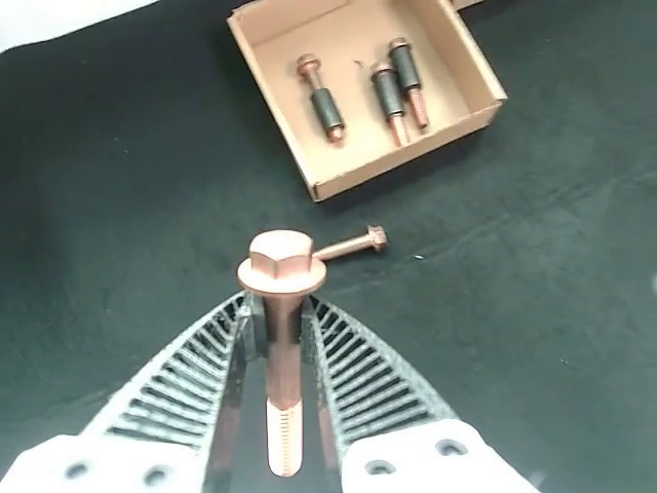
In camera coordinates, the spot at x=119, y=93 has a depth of 38.2 cm.
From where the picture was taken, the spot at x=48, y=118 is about 37.8 cm away.
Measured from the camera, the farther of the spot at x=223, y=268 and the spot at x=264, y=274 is the spot at x=223, y=268.
